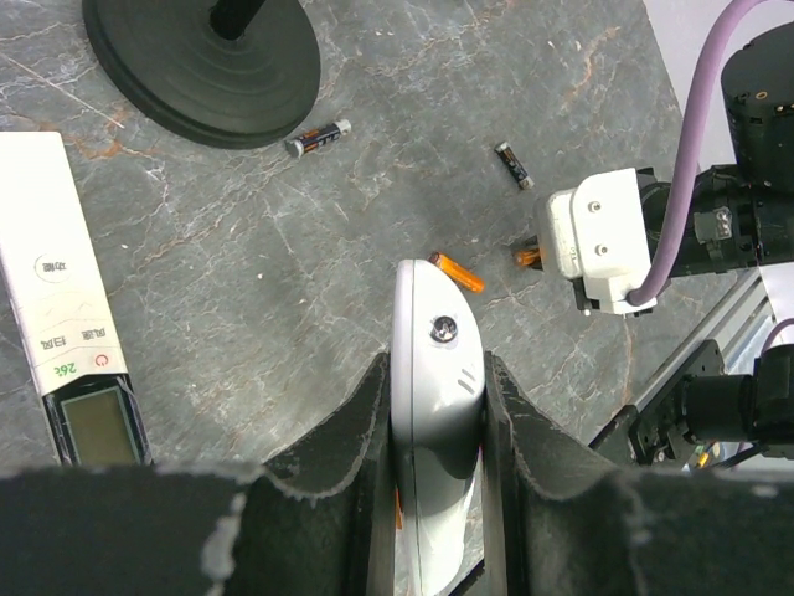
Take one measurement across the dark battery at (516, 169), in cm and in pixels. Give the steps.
True size ≈ 4.2 cm
Opposite edges: (499, 144), (529, 188)
Size in pixels = √((529 - 499)² + (188 - 144)²) = 53 px
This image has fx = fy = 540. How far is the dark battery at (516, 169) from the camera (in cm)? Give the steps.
Distance from the camera = focal length · true size / size in pixels = 540 · 4.2 / 53 = 42.8 cm
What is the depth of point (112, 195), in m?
0.240
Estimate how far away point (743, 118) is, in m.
0.234
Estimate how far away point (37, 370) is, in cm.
19.3
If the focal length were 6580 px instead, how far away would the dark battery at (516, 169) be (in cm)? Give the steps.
Distance from the camera = focal length · true size / size in pixels = 6580 · 4.2 / 53 = 521.4 cm
